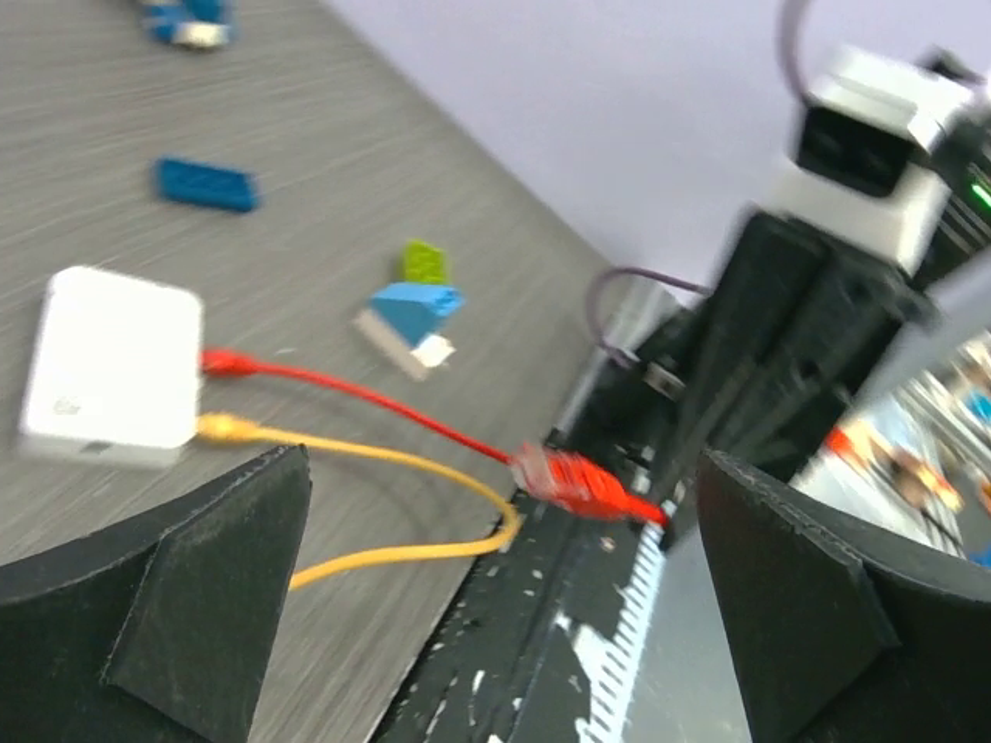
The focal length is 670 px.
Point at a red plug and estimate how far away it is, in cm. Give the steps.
Location: (558, 475)
Edge pixels: (579, 514), (599, 467)
Size in pixels = √((599 - 579)² + (514 - 467)²) = 51 px
True size ≈ 1.4 cm
Depth = focal length · true size / size in pixels = 670 · 1.4 / 51 = 18.4 cm
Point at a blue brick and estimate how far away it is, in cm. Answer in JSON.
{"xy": [198, 184], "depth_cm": 45.4}
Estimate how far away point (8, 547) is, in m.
0.276
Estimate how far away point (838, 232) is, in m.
0.247
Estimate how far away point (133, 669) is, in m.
0.079
